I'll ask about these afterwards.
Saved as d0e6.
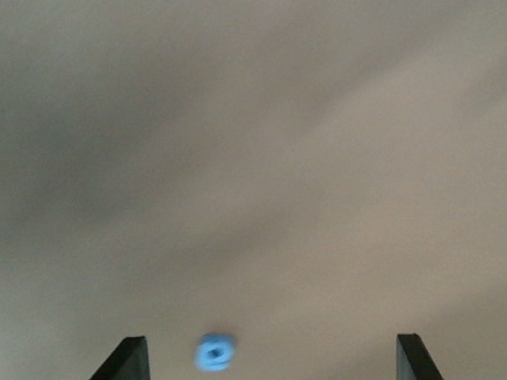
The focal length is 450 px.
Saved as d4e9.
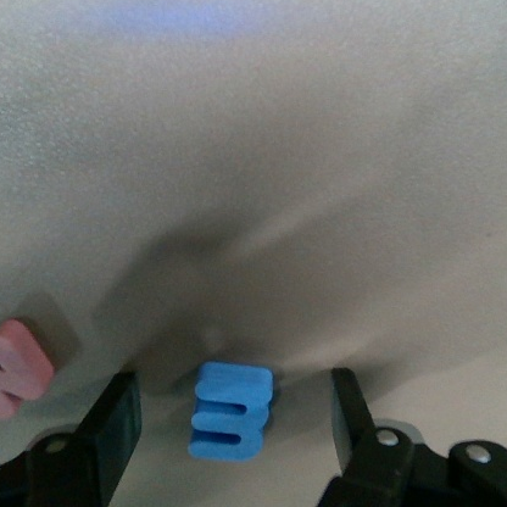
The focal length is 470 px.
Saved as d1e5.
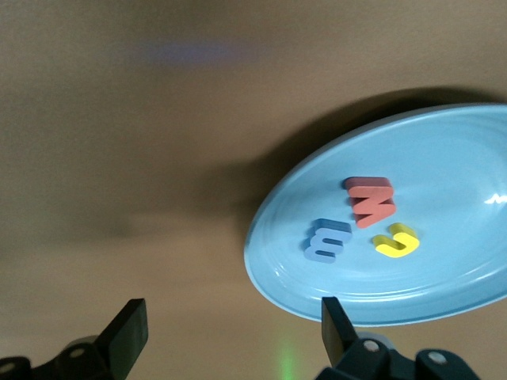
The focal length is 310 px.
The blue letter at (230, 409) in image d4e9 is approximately 2.3 cm in width.
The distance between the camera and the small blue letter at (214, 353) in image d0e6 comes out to 33.9 cm.
